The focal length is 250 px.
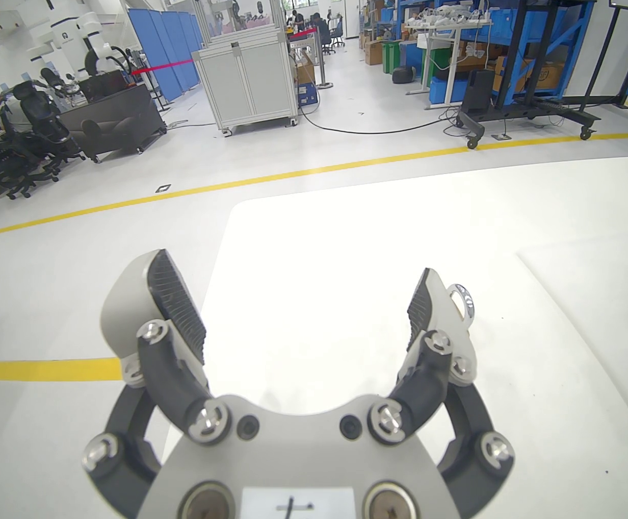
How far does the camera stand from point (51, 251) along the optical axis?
173.0 centimetres

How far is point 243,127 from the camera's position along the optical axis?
3053mm

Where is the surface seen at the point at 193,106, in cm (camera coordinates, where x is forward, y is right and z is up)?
(443.6, -230.2, 292.3)

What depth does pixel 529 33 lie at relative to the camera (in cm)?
179.0

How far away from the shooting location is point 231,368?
251mm

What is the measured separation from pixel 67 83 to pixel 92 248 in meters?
2.778

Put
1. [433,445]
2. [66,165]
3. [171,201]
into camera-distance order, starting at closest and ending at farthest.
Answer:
[433,445], [171,201], [66,165]

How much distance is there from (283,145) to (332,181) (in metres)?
0.940

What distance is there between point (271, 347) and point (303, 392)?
0.187 feet

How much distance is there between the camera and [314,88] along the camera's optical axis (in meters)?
3.263

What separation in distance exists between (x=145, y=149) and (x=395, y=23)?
17.386ft

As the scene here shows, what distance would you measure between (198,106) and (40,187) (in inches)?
112.34

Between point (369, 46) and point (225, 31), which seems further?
point (369, 46)

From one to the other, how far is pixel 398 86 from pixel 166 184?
134.43 inches

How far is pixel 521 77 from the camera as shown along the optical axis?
211.0cm

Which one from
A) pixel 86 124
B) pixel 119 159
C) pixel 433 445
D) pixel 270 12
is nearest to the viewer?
pixel 433 445

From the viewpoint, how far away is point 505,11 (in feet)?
6.054

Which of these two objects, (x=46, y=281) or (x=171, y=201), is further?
(x=171, y=201)

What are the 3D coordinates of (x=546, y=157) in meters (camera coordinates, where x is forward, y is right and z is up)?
(1.689, 1.684, 0.737)

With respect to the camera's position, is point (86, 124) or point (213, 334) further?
point (86, 124)

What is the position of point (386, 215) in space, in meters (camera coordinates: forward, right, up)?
(0.378, 0.112, 0.068)

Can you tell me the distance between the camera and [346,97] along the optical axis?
11.161ft

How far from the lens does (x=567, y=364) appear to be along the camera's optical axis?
0.209 meters
